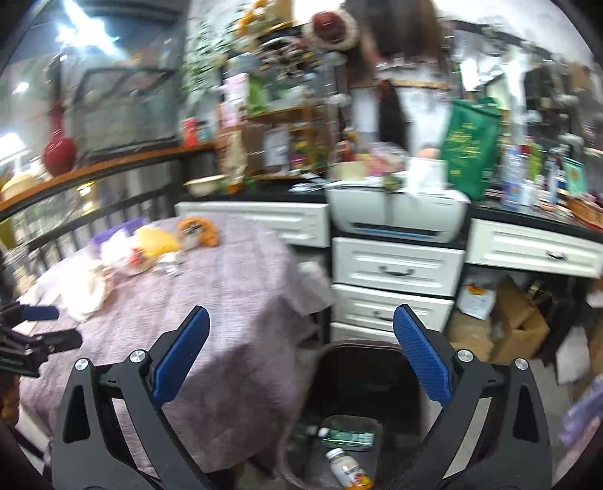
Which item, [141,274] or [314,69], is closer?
[141,274]

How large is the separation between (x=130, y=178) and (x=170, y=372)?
1743 mm

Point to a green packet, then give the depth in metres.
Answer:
(350, 437), 0.415 metres

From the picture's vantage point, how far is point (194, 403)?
178 mm

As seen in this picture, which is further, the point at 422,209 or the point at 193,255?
the point at 422,209

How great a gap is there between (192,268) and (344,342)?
0.322 m

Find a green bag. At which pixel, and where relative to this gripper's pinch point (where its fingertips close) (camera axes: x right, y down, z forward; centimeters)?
(470,150), offset (52.3, -32.8, 41.0)

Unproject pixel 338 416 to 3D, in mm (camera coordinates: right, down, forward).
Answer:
(100, 475, 504)

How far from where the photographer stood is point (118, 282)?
341 millimetres

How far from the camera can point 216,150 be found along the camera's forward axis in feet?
4.087

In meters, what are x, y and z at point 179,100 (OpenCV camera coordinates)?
(-0.772, -0.903, 1.101)

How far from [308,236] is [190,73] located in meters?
1.372

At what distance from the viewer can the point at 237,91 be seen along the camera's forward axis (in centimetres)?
102.6

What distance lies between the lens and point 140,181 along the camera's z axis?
1.337 m

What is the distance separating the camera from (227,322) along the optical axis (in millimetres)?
255

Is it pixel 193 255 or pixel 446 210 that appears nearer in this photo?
pixel 193 255

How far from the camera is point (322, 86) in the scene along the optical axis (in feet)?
2.944

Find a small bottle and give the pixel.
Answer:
(348, 469)

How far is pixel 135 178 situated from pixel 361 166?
4.989ft

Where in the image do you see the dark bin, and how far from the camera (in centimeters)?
(361, 377), 43.4 centimeters

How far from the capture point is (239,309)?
278mm

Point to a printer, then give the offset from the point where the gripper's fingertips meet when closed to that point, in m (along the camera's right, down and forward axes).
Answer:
(399, 215), offset (0.268, -0.118, 0.476)
